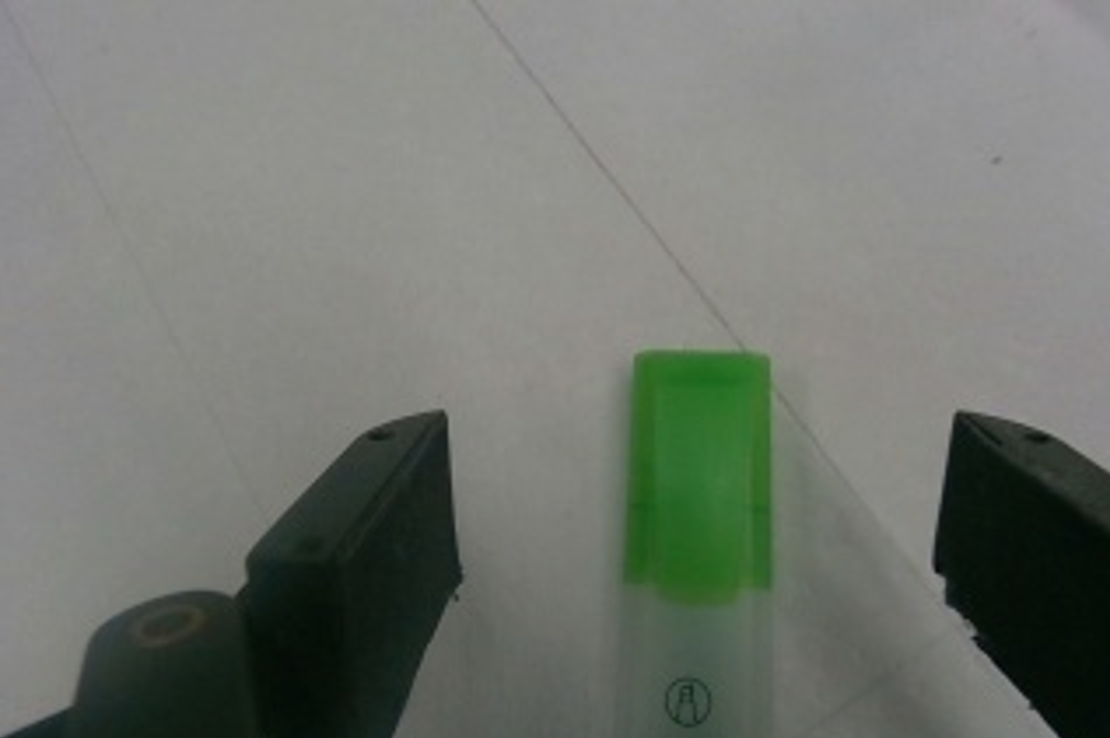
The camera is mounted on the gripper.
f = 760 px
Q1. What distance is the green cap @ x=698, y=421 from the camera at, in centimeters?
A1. Around 13 centimeters.

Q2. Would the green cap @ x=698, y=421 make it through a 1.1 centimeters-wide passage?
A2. No.

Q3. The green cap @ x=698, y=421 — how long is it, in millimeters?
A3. Around 40 millimeters.

